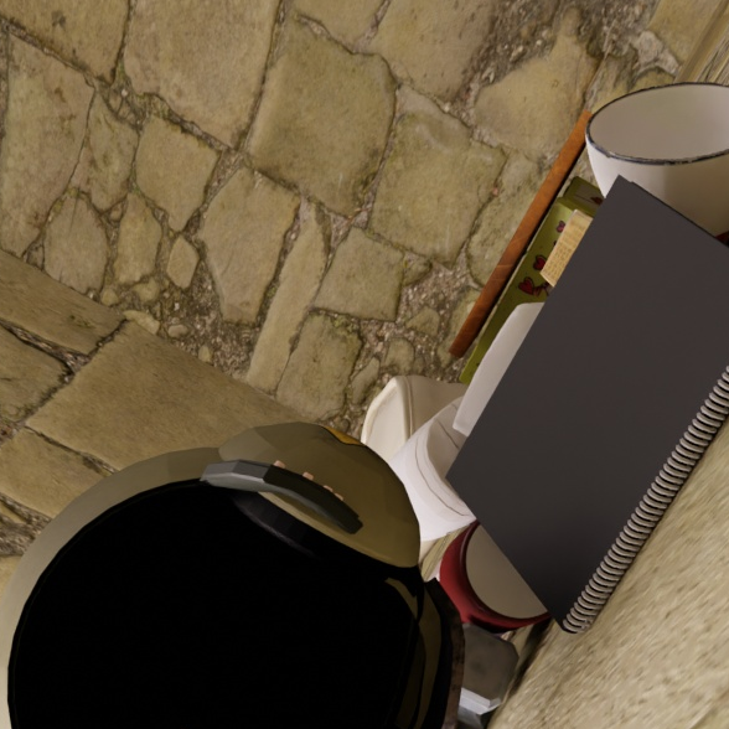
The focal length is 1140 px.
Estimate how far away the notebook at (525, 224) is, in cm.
104.6
